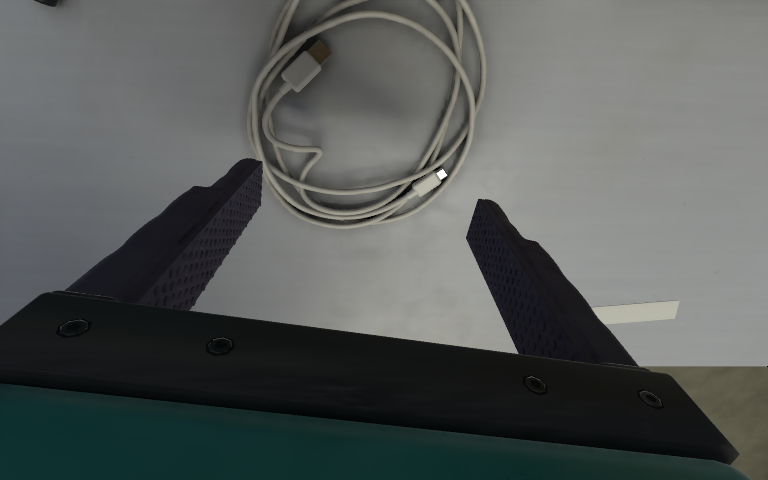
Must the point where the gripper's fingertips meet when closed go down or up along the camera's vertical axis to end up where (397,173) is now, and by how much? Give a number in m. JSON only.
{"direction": "up", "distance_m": 0.031}

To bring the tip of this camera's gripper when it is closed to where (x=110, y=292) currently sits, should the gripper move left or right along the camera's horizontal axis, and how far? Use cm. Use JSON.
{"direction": "left", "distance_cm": 5.5}

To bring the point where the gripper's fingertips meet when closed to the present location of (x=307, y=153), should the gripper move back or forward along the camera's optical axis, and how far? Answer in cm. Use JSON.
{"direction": "forward", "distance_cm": 9.0}

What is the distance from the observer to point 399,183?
296mm

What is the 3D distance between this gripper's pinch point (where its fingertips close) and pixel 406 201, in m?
0.11

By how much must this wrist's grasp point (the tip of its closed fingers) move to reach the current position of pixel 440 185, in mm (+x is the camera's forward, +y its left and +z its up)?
(101, -51, 22)

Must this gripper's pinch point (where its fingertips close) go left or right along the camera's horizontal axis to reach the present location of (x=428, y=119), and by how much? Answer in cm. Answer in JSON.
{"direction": "right", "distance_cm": 4.0}

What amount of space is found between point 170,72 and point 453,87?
0.637ft

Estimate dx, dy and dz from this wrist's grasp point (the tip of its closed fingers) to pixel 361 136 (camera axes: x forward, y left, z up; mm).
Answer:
(87, 9, 56)

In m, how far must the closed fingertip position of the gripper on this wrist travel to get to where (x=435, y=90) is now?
0.12

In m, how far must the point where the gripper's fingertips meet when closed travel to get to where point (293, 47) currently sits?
0.13

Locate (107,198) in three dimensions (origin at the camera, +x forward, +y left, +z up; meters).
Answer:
(0.303, 0.210, 0.032)

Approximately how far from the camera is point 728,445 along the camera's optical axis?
7.1 cm

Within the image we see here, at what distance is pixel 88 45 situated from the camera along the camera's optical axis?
0.26 m

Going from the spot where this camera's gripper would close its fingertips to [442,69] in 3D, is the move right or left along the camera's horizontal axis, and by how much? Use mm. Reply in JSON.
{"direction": "right", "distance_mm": 48}

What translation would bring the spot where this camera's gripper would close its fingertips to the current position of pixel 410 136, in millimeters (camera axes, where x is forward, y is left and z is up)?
(89, -27, 57)

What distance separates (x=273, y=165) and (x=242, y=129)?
34 mm

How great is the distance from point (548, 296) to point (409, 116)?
7.75 inches

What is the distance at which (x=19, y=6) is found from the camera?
9.92 inches

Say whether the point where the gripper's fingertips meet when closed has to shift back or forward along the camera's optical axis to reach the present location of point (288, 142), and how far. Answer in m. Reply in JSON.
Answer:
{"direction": "forward", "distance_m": 0.086}
